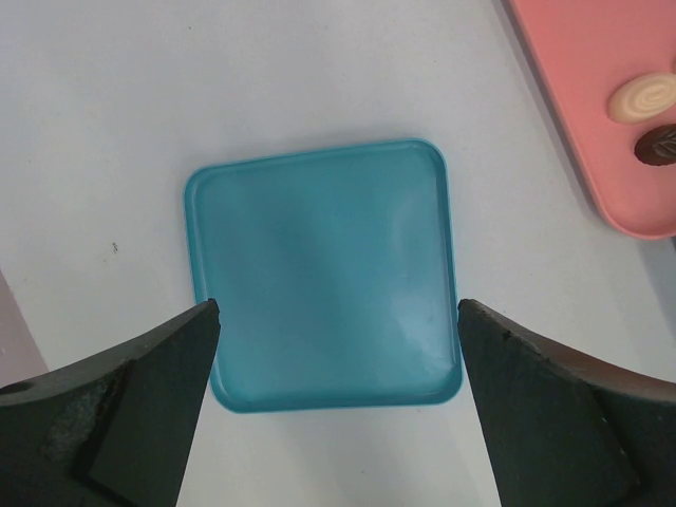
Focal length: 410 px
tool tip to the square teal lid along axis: 109mm
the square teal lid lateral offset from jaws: left: 11mm
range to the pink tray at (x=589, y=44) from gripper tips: 241mm
